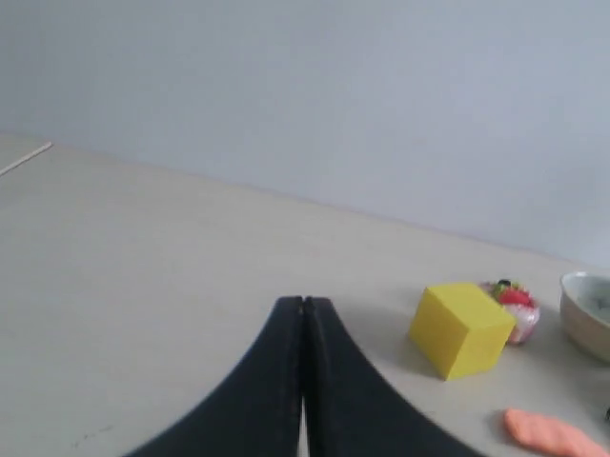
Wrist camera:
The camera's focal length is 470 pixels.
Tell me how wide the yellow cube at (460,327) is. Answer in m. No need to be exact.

0.09 m.

